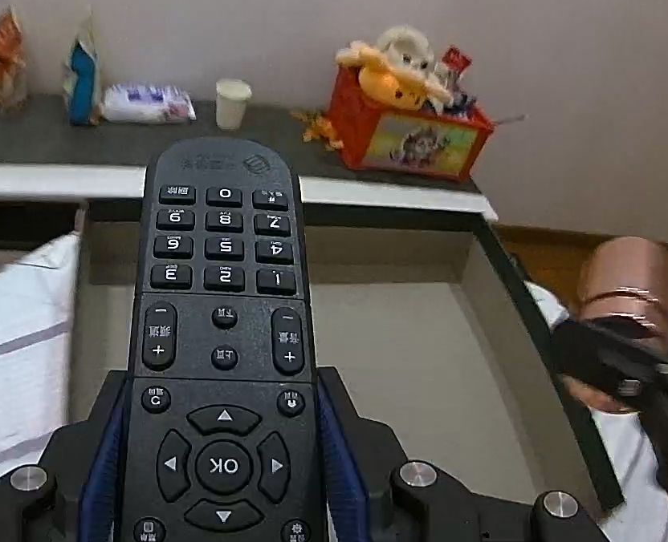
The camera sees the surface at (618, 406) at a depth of 15.1 centimetres.
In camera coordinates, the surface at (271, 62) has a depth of 106.3 centimetres.
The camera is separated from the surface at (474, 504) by 7.4 centimetres.
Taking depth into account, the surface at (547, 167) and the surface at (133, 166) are 134.7 centimetres apart.
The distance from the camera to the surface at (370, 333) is 32.0 centimetres.
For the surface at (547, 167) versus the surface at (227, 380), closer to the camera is the surface at (227, 380).
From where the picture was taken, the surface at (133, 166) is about 84.2 centimetres away.
